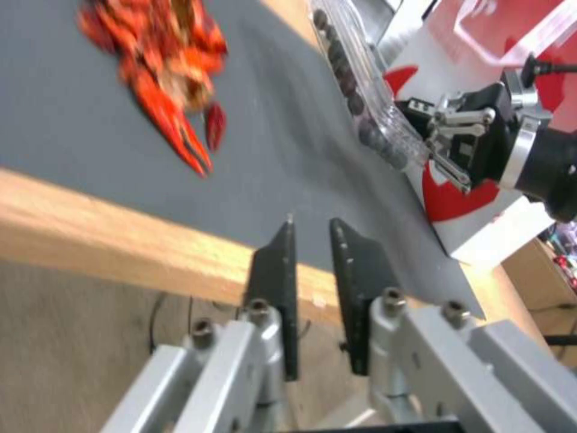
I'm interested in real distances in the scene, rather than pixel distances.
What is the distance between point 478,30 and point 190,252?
48.9 cm

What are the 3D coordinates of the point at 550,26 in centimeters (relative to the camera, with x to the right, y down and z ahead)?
(30.3, -16.6, 33.4)

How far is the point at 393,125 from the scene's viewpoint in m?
0.29

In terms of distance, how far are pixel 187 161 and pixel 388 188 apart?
1.041ft

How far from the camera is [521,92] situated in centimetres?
28.1

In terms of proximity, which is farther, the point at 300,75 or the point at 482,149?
the point at 300,75

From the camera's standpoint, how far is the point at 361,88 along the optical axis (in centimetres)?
28.3

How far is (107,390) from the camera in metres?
0.78

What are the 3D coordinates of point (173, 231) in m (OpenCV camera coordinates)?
(-0.065, 0.006, 0.166)

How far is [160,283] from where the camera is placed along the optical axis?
0.531 ft

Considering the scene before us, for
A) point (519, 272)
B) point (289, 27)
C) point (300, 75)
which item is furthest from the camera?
point (519, 272)

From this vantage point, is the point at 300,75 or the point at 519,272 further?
the point at 519,272

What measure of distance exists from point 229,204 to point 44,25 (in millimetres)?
139

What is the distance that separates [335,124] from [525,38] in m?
0.23

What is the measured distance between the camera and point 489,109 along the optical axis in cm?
26.5

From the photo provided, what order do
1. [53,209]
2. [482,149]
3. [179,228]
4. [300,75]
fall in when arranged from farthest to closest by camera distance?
1. [300,75]
2. [482,149]
3. [179,228]
4. [53,209]

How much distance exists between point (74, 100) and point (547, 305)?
1.77 meters

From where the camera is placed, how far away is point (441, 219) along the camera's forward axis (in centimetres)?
45.8

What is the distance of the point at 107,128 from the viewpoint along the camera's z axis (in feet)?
0.56

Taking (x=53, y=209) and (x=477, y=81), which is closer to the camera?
(x=53, y=209)

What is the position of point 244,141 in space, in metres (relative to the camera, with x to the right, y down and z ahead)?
(-0.037, -0.050, 0.254)

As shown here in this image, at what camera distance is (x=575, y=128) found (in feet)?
1.16

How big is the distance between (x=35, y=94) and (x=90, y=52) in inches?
2.00
